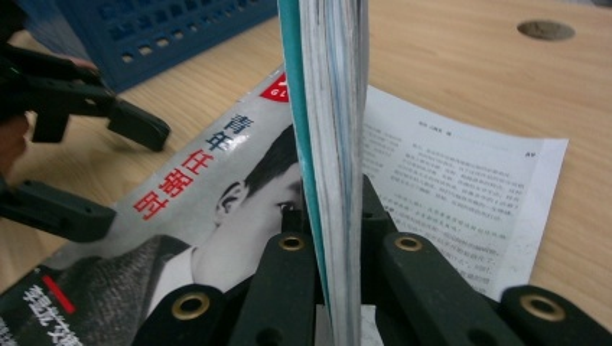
Question: Report the depth value at the spot at pixel (x=149, y=62). I need it in inches. Tell me briefly.
Answer: Looks like 12.1 inches.

Question: What is the true 3D distance from the spot at pixel (x=378, y=215) to the spot at pixel (x=98, y=270)? I need it in inches. Tell me briefly.
Answer: The distance is about 6.2 inches.

Question: Depth-wise, the spot at pixel (x=383, y=153) or the spot at pixel (x=287, y=29): which comes first? Tell me briefly.
Answer: The spot at pixel (x=287, y=29), it seems.

Question: What's the z-distance of the spot at pixel (x=98, y=270) from the camera? I need it in inches. Tell me briefly.
Answer: Estimated at 6.4 inches.

Question: What's the length of the vector from the spot at pixel (x=299, y=240) to the spot at pixel (x=328, y=134)? I need it in inches. Tell me briefly.
Answer: Estimated: 1.1 inches.

